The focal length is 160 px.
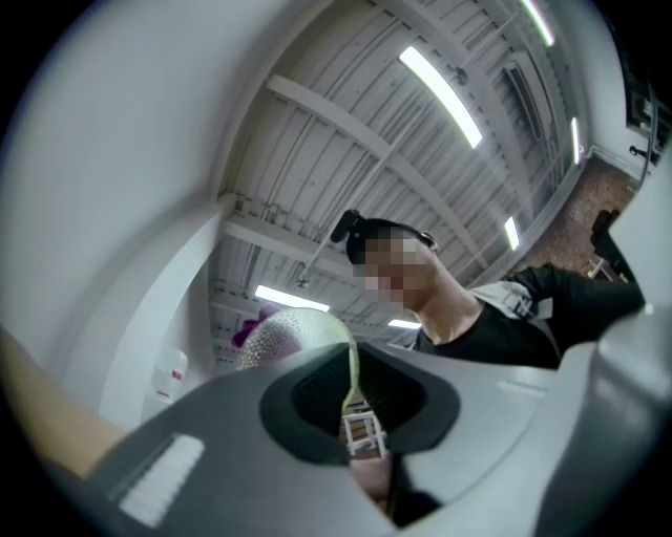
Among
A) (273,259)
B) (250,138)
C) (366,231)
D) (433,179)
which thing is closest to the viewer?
(366,231)

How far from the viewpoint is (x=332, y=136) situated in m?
1.36

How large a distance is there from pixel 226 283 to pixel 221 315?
109.3cm

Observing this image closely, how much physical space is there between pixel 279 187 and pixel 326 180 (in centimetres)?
53.2

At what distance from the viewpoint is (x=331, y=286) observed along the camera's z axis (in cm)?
284.2

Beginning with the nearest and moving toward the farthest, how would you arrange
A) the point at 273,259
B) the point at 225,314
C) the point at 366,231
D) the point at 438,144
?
the point at 366,231
the point at 438,144
the point at 273,259
the point at 225,314

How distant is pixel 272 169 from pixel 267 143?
28.3 centimetres

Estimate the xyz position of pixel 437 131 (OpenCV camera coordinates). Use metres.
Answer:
(1.107, -1.603, 1.374)

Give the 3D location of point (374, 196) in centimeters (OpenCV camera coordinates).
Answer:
(37.8, -87.0, 186.8)

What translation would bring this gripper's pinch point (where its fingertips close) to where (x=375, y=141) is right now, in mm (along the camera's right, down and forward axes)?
(282, -1216, 1120)

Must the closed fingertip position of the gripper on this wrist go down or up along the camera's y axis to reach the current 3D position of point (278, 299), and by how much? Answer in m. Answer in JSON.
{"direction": "down", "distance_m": 0.412}

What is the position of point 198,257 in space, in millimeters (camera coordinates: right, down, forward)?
(-1275, -75, 1104)

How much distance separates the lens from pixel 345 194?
5.927ft

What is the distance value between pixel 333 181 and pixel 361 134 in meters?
0.62

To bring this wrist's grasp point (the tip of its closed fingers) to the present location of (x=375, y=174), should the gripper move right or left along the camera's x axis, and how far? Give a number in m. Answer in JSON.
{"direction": "right", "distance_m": 0.358}

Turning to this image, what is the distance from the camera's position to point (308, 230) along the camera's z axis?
2.05 meters

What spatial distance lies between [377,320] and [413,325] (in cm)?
94.3

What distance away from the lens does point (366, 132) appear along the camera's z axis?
117.2 centimetres

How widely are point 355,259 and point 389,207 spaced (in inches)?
73.98

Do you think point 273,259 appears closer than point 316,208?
No

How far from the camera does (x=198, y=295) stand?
1.89m

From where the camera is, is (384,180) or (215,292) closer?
(384,180)

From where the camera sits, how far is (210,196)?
1.19 meters

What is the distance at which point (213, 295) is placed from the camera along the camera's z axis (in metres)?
2.42

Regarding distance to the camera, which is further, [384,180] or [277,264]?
[277,264]

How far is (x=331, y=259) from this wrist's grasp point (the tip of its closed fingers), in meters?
2.01

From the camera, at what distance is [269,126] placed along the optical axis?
117.5cm
